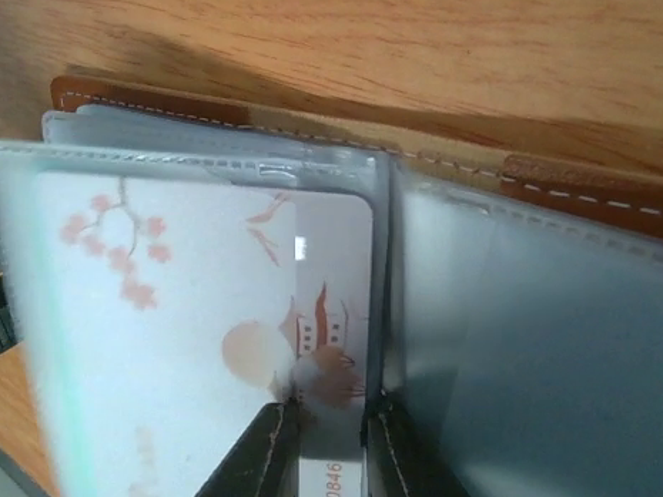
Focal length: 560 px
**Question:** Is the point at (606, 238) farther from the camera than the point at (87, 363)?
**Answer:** no

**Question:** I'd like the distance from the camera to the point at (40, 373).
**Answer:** 111 millimetres

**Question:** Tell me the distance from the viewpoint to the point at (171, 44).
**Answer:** 99 millimetres

